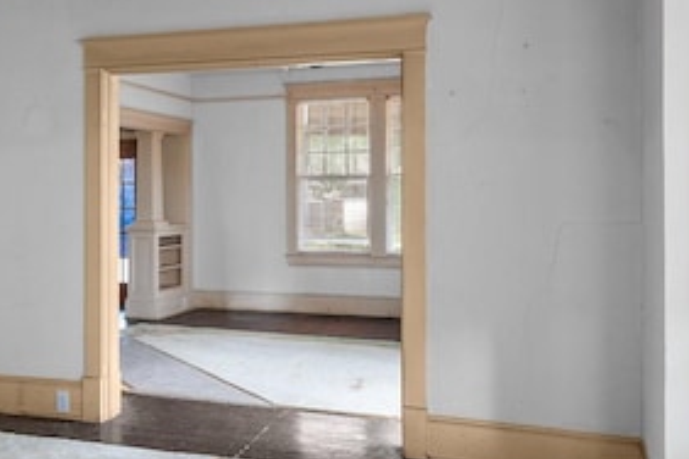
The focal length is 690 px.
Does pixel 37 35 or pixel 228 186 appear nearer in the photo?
pixel 37 35

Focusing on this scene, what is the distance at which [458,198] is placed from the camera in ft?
11.6

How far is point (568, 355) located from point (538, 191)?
0.80 m

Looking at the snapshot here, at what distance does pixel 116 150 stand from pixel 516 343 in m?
2.62

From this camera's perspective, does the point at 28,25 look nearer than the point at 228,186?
Yes

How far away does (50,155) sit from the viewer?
13.7ft

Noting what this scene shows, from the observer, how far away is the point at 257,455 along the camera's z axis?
144 inches

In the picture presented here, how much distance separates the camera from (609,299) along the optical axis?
3.34m

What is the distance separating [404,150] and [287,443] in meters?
1.73

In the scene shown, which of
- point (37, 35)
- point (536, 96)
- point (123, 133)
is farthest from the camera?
point (123, 133)

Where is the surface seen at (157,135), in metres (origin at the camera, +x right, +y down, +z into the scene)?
(-2.20, -1.12, 8.00)

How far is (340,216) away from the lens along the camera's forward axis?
792 centimetres

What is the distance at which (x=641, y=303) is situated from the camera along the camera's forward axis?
3.27 m

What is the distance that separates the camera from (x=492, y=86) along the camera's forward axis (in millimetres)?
3449

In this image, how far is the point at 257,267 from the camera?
8052 millimetres

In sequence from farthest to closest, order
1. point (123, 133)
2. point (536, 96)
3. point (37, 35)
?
point (123, 133), point (37, 35), point (536, 96)

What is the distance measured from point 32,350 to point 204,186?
4.11 m

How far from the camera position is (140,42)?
13.1 ft

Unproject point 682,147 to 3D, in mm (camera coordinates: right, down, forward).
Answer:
(1193, -295, 2466)

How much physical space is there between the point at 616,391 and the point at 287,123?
209 inches

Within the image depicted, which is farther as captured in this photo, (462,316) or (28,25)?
(28,25)

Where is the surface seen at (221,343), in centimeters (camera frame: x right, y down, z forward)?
(-114, 103, 636)

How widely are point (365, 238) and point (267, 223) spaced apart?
1148mm
